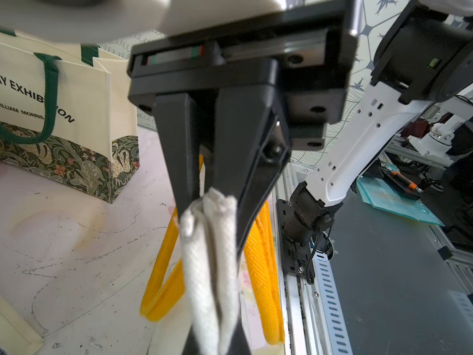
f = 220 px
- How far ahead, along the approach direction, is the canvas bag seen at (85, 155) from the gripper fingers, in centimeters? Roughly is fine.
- 34 cm.
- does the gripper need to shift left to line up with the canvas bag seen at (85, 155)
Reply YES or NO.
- YES.
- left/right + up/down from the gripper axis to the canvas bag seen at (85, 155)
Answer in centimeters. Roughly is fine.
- Left: 25 cm; down: 5 cm.
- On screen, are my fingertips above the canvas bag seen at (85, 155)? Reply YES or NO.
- NO.
